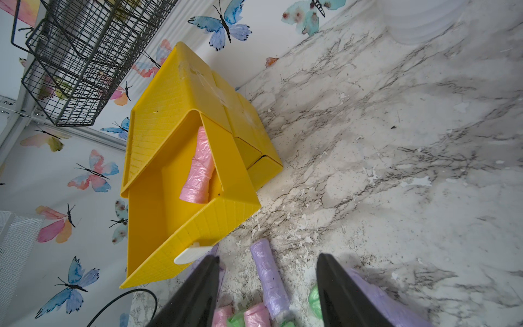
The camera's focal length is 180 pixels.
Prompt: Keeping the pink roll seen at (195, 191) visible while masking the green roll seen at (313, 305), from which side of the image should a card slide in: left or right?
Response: Right.

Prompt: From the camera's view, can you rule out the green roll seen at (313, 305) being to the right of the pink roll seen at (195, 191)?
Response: No.

